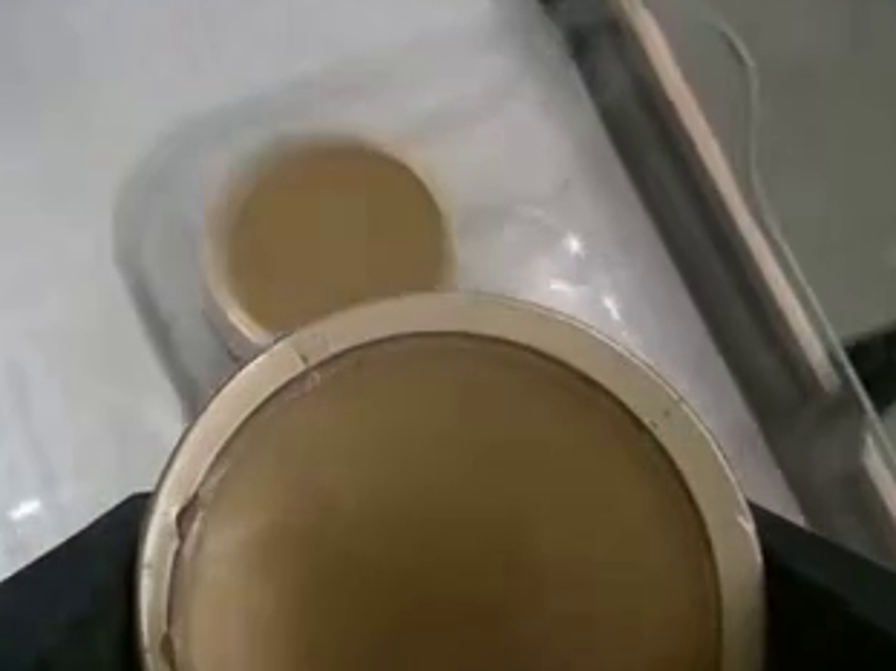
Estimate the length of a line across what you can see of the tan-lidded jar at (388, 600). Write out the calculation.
Physical span ≈ 5.6 cm
Edges: (139, 604), (758, 595)
Span in pixels = sqrt((758 - 139)^2 + (604 - 595)^2) = 619 px
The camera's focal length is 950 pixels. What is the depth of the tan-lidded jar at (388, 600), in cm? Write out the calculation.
Depth = focal length * physical span / span in pixels = 950 * 5.6 / 619 = 8.6 cm
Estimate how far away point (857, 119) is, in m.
1.381
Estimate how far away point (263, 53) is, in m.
0.350
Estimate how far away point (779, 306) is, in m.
0.332
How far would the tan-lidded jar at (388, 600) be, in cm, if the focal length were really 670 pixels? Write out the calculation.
Depth = focal length * physical span / span in pixels = 670 * 5.6 / 619 = 6.1 cm
